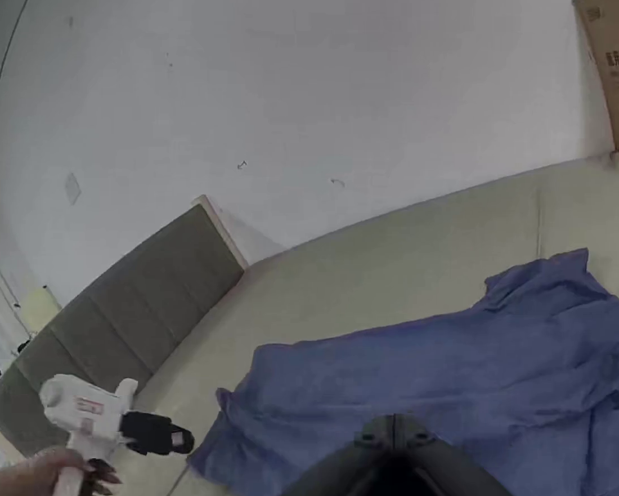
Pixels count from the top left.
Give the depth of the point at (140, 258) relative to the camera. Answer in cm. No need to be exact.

106cm, roughly.

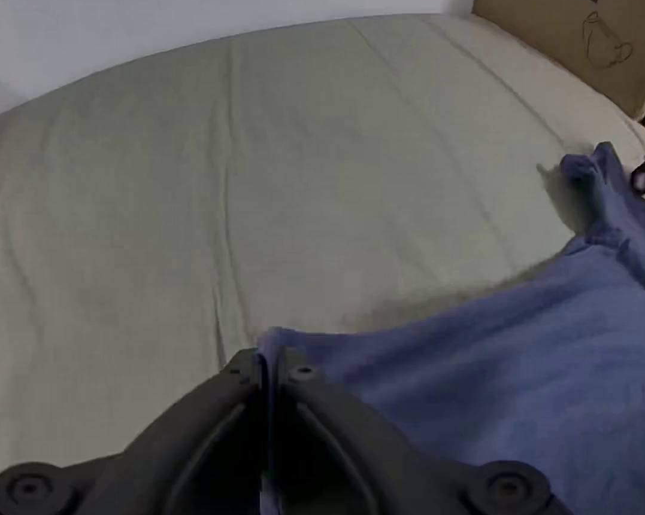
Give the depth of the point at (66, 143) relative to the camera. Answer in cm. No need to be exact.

37cm, roughly.

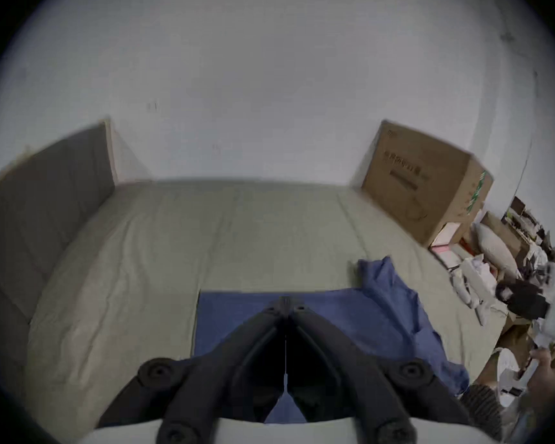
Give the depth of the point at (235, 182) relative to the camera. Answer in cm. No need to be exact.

90cm, roughly.

